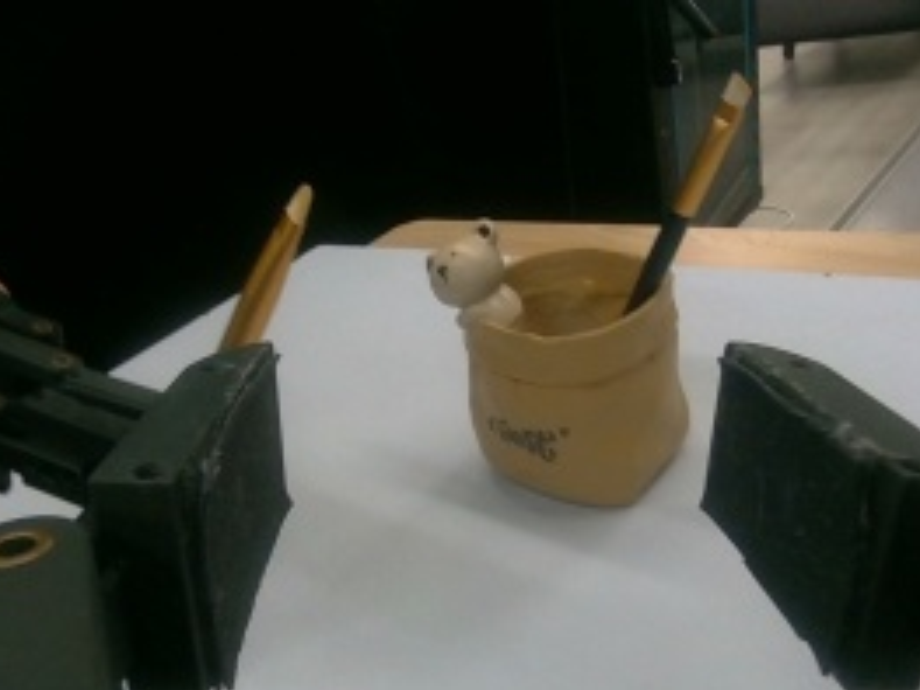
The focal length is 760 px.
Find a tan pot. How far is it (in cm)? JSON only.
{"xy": [571, 397], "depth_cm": 26.0}
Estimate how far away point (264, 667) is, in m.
0.27
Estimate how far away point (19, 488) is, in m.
0.41
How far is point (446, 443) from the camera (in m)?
0.35
